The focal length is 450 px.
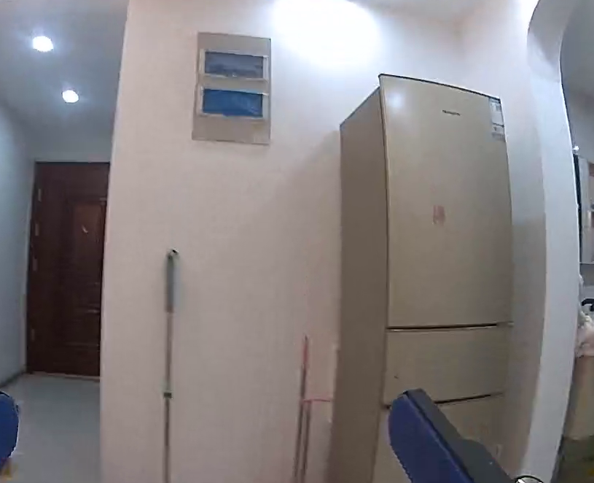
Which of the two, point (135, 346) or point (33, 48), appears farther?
point (33, 48)

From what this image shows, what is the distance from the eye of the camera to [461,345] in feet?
4.666

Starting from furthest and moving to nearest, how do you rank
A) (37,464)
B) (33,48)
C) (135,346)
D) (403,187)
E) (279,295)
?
(33,48)
(37,464)
(279,295)
(135,346)
(403,187)

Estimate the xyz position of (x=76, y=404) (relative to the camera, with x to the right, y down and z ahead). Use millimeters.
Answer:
(-1715, 1308, 3080)

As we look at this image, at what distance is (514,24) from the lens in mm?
1745

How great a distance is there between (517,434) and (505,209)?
3.094 ft

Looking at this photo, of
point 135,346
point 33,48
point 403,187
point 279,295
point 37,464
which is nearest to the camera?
point 403,187

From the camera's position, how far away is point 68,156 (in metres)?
4.012

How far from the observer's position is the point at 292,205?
182.8 centimetres

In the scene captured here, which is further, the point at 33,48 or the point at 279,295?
the point at 33,48

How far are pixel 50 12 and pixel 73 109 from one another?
64.34 inches

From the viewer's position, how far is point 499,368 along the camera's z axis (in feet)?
4.797

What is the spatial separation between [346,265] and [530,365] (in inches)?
35.59

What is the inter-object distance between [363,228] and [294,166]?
1.417 ft

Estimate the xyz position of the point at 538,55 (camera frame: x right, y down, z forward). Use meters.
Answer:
(1.155, -0.842, 1.724)

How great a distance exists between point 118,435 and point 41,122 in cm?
320.0

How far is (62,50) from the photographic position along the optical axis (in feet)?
7.651

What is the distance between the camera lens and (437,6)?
80.14 inches

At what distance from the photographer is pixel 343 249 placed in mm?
1814

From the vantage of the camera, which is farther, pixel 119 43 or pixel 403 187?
pixel 119 43

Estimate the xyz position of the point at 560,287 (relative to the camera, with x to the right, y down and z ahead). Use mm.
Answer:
(1128, 171, 1651)

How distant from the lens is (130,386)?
62.42 inches

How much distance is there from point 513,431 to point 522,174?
1.090 m
